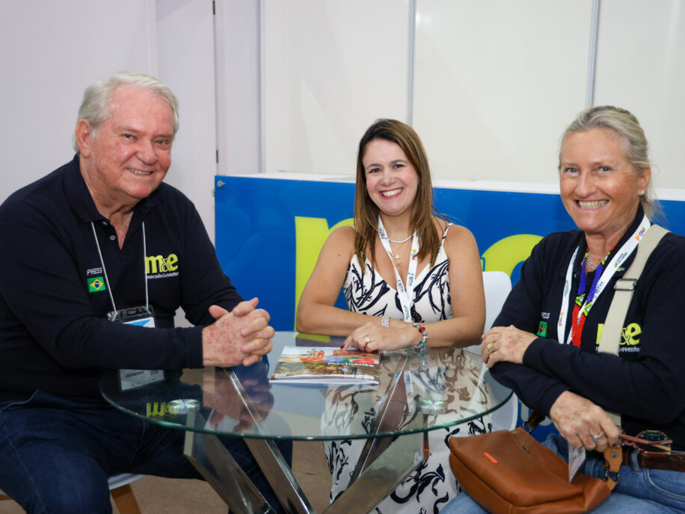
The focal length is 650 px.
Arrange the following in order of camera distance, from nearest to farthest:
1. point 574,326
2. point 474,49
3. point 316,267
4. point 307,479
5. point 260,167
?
1. point 574,326
2. point 316,267
3. point 307,479
4. point 474,49
5. point 260,167

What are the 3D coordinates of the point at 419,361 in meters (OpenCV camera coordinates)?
(0.24, 0.33, 2.05)

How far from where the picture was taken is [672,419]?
1.63 metres

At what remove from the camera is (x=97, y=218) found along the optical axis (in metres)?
2.06

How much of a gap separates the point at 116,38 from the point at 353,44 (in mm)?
1807

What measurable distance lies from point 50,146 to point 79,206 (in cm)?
206

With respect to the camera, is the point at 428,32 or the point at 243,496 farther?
the point at 428,32

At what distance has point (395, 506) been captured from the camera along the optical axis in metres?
2.16

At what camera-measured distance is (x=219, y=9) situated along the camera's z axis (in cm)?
520

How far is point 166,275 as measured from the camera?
7.39 ft

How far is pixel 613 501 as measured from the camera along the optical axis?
1624 mm

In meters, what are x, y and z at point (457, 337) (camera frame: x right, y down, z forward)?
(0.41, 0.29, 2.30)

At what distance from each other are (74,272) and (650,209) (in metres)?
1.71

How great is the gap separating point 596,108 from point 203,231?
4.59 ft

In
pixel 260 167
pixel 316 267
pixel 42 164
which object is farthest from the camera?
pixel 260 167

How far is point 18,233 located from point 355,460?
1.28m

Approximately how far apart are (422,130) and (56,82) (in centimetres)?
255

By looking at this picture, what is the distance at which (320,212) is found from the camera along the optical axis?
377cm

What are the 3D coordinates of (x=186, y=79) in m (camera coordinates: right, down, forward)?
(-1.21, -1.38, 5.08)

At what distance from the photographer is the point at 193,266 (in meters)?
2.33

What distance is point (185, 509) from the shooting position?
2.94 metres

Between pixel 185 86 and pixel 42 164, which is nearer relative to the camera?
pixel 42 164

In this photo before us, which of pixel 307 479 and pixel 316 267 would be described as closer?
pixel 316 267
